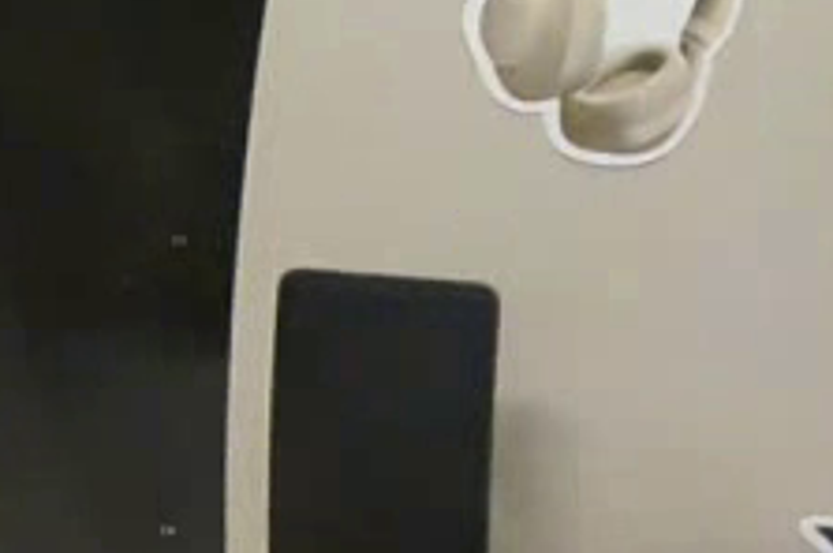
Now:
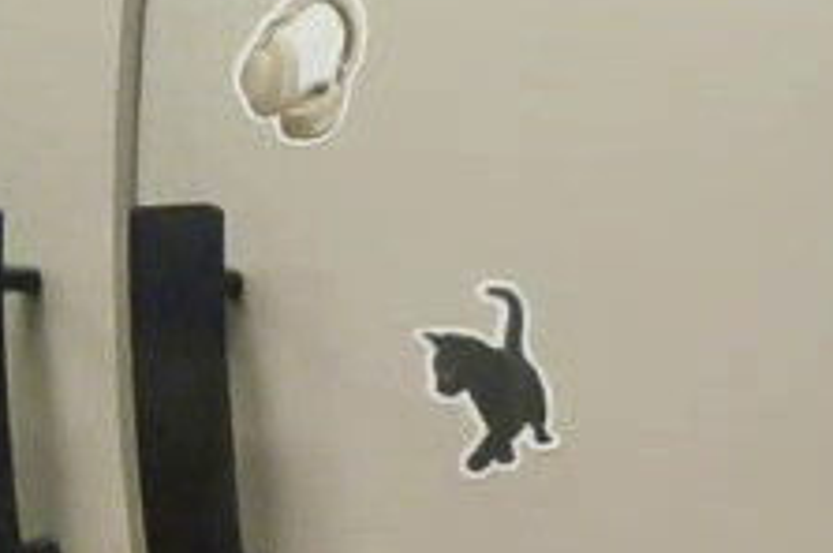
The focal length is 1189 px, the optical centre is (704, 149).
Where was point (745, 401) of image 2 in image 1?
out of view
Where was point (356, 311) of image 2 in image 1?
[721, 427]
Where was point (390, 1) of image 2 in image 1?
out of view
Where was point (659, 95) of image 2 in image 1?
out of view
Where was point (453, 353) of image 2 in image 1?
out of view
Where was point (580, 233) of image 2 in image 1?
out of view
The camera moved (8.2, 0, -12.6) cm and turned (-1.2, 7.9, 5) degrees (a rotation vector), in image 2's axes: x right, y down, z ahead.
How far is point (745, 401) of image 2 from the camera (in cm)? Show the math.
In image 1: out of view, so can't triangulate
Depth ≈ 32.5 cm
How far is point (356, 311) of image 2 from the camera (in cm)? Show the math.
In image 1: (721, 427)
Lens distortion: too large to triangulate
Depth ≈ 33.8 cm
